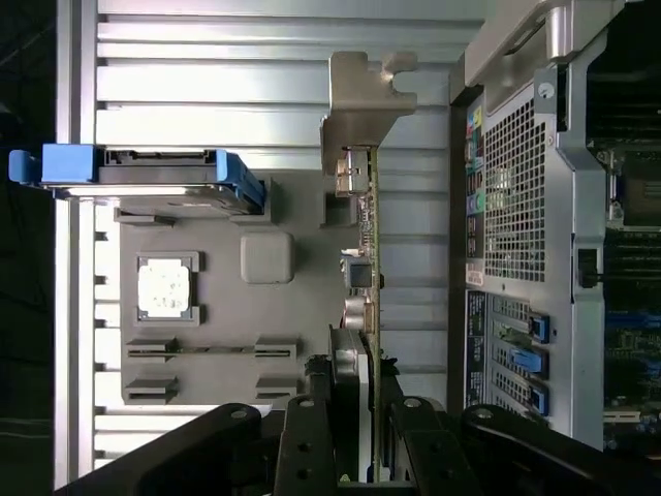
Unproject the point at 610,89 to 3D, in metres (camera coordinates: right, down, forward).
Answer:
(0.247, -0.144, 0.353)

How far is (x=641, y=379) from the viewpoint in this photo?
35.6 cm

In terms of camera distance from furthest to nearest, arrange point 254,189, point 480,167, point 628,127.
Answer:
point 628,127 > point 480,167 > point 254,189

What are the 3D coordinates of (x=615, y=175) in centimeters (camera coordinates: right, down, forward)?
(25.0, -6.8, 35.2)

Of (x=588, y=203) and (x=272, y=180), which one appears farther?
(x=272, y=180)

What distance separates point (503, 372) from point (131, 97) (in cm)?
40.1

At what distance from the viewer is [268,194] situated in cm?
32.7

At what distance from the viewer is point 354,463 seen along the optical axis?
0.125m

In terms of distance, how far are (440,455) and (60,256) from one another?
1.294ft

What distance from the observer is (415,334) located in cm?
37.2

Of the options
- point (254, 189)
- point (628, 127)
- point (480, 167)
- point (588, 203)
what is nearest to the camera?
point (588, 203)

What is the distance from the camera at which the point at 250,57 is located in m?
0.371

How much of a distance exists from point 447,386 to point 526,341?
0.124m

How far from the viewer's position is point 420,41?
1.214ft

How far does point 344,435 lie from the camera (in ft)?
0.413

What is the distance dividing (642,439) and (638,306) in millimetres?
116

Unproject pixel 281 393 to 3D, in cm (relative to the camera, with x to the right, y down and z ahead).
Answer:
(-4.1, 11.8, 34.3)

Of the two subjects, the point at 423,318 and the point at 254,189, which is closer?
the point at 254,189

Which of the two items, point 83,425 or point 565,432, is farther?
point 83,425

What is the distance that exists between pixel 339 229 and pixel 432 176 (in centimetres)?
9.8

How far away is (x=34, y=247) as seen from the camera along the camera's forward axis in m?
1.212

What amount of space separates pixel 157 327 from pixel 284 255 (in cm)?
19.7

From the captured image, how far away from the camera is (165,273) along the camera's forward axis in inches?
13.74
